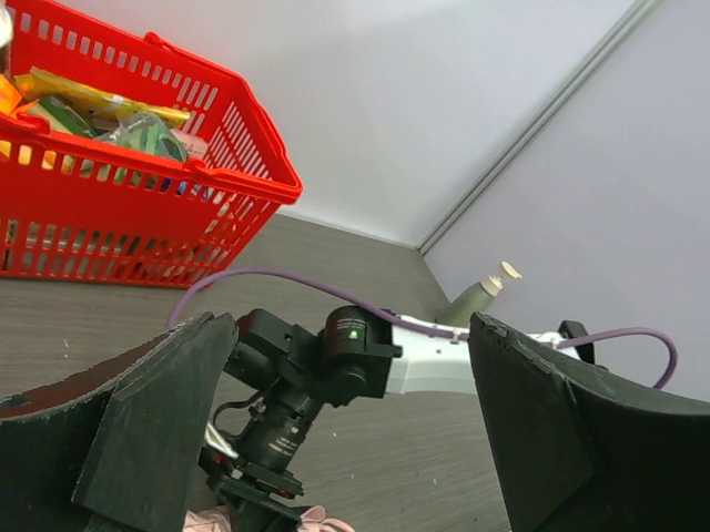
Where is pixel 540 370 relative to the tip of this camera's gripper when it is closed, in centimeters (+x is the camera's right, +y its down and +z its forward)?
(4.3, 0.4, -5.6)

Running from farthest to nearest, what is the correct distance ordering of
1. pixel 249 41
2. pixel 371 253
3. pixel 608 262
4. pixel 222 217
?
pixel 371 253 → pixel 608 262 → pixel 249 41 → pixel 222 217

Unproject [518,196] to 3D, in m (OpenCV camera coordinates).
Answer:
(0.406, -0.179, 1.084)

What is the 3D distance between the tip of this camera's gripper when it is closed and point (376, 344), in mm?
242

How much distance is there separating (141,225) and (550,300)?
0.84m

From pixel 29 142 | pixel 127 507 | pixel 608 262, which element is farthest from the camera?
pixel 608 262

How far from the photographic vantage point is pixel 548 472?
0.09 meters

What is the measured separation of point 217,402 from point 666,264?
2.722 feet

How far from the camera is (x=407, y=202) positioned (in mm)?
1135

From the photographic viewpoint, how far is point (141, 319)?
57.6cm

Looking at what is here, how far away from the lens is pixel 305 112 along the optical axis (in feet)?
2.76

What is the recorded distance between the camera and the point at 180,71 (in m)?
0.67

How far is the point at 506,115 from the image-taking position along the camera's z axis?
1.03 m

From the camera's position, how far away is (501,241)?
1.10 m

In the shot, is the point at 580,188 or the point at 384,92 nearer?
the point at 384,92

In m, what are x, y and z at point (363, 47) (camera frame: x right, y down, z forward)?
(0.013, -0.403, 0.787)

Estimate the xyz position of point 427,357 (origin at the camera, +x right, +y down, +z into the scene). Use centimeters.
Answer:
(6.3, 7.9, 38.6)

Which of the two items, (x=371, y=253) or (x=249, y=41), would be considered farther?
(x=371, y=253)

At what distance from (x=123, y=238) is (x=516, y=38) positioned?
83.2cm

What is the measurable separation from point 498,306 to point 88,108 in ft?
3.02

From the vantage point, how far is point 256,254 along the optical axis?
815 mm

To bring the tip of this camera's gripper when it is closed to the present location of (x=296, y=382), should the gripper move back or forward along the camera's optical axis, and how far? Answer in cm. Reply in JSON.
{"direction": "forward", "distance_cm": 25.4}

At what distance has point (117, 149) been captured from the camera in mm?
421

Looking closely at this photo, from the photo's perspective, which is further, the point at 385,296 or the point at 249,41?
the point at 385,296

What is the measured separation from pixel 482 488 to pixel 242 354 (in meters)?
0.55

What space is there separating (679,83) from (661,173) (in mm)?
182

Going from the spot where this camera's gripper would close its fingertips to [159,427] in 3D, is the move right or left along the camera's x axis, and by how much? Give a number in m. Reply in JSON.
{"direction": "left", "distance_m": 0.041}
